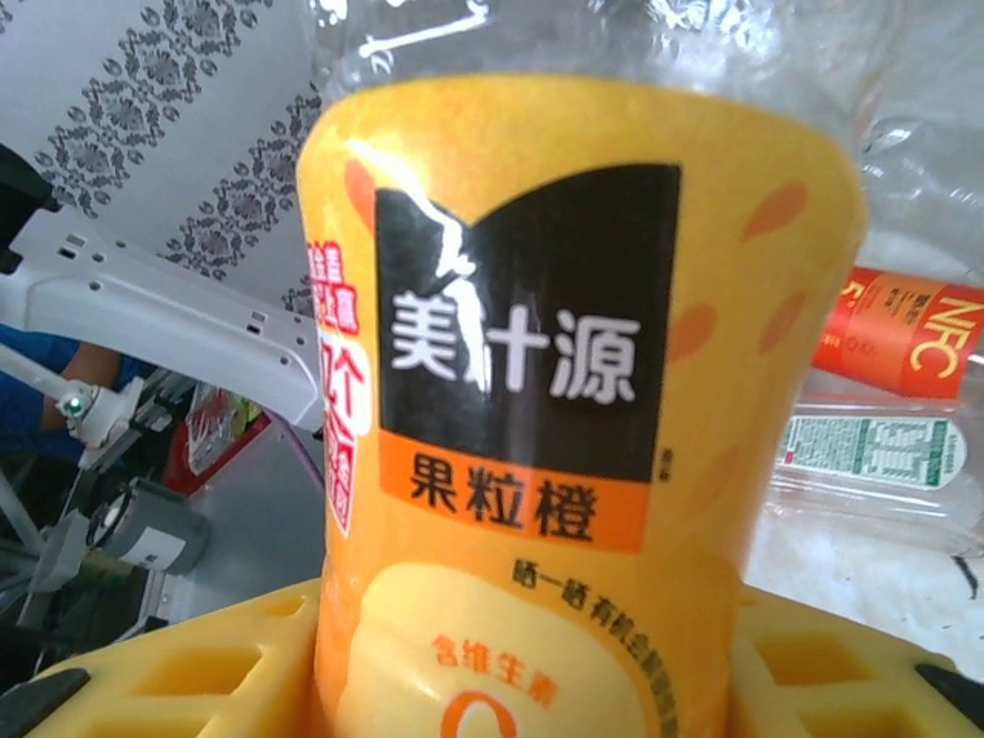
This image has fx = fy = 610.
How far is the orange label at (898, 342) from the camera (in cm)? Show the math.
True span ≈ 5.3 cm
Opposite edges: (884, 387), (919, 279)
Span in the image = √((919 − 884)² + (387 − 279)²) = 114 px
Distance = focal length × true span / span in the image = 610 × 5.3 / 114 = 28.4 cm
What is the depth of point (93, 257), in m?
0.34
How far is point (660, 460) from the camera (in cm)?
5.4
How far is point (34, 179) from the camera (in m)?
0.33
